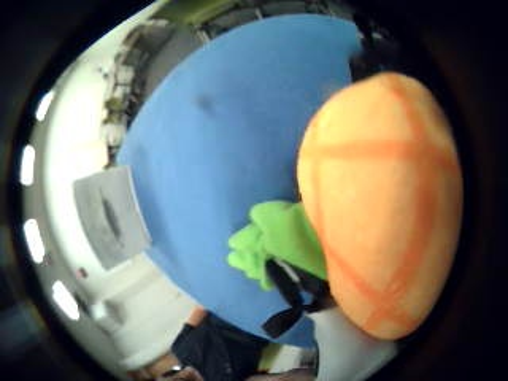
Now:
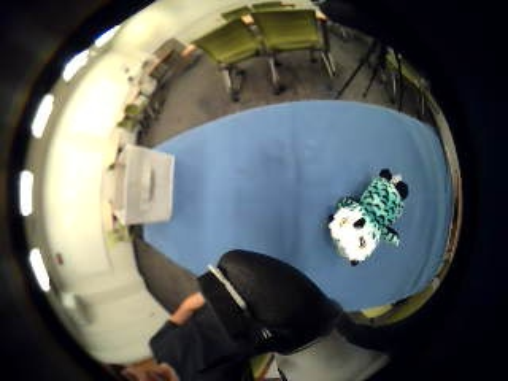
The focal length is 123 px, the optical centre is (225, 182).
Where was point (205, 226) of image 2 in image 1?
[186, 274]
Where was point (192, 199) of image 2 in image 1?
[162, 237]
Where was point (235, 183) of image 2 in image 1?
[205, 241]
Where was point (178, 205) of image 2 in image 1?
[153, 237]
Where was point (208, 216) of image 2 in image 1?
[185, 266]
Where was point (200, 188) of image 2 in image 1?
[164, 226]
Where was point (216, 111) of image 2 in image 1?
hidden
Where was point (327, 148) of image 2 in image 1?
out of view
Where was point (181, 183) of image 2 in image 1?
[146, 210]
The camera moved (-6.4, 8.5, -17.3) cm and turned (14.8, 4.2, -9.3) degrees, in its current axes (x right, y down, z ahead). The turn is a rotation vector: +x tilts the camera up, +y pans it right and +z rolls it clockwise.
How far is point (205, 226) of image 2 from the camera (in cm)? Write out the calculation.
Same point in image 1: (186, 274)
Lens distortion: too large to triangulate
Depth ≈ 30.8 cm
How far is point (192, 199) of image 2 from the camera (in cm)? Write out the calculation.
Same point in image 1: (162, 237)
Lens distortion: too large to triangulate
Depth ≈ 34.2 cm
